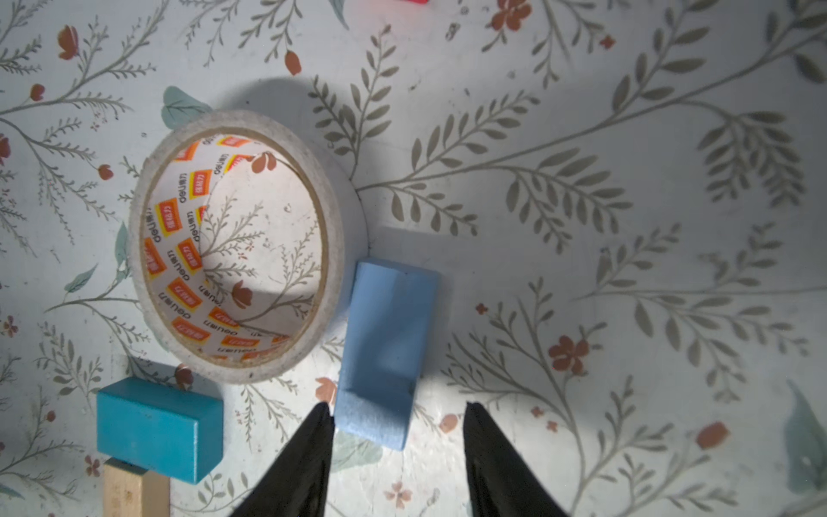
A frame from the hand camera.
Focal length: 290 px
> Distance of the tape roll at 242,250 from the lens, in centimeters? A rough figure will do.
roughly 13 cm
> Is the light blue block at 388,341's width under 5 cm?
yes
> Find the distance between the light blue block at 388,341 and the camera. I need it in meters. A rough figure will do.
roughly 0.10 m
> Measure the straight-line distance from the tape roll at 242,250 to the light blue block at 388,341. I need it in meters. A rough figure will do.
roughly 0.08 m
